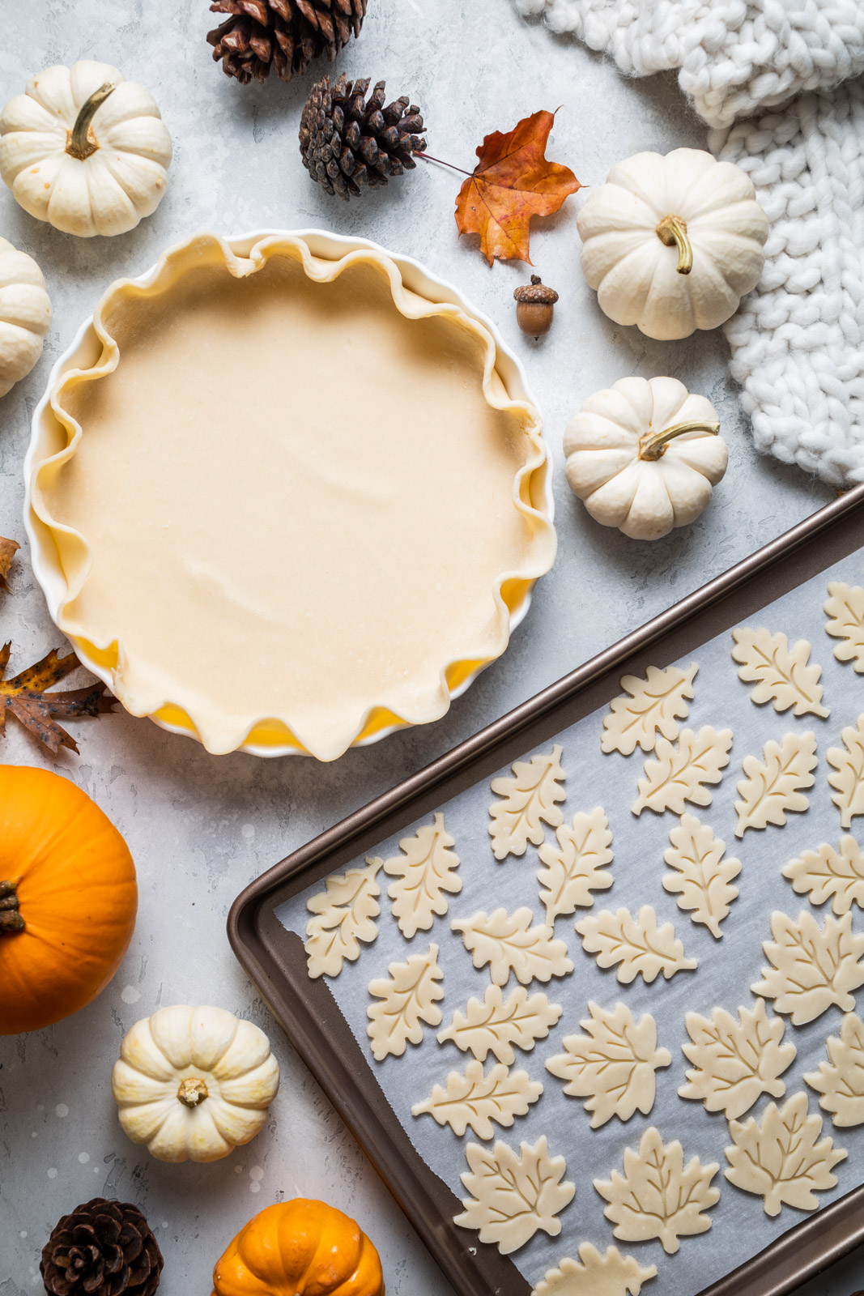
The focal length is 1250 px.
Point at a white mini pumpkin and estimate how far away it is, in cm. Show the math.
Pixel: (673, 241)
Opposite edges: (602, 309), (744, 172)
Apparent size = sqrt((744 - 602)^2 + (309 - 172)^2) = 197 px
True size: about 10.3 cm
Depth = focal length * true size / apparent size = 1250 * 10.3 / 197 = 65.4 cm
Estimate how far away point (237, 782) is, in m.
0.69
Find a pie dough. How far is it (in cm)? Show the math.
Pixel: (287, 496)
Opposite edges: (175, 250), (397, 721)
Apparent size = sqrt((397 - 175)^2 + (721 - 250)^2) = 521 px
True size: about 28.0 cm
Depth = focal length * true size / apparent size = 1250 * 28.0 / 521 = 67.2 cm
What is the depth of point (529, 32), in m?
0.70
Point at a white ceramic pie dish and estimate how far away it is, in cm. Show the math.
Pixel: (56, 440)
Opposite edges: (44, 591), (511, 354)
Apparent size = sqrt((511 - 44)^2 + (591 - 354)^2) = 524 px
True size: about 27.5 cm
Depth = focal length * true size / apparent size = 1250 * 27.5 / 524 = 65.6 cm
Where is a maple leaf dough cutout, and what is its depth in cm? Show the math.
Pixel: (611, 1063)
Opposite edges: (596, 1127), (626, 1004)
Apparent size = sqrt((626 - 596)^2 + (1127 - 1004)^2) = 127 px
True size: about 6.5 cm
Depth = focal length * true size / apparent size = 1250 * 6.5 / 127 = 64.0 cm
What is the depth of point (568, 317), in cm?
69.7
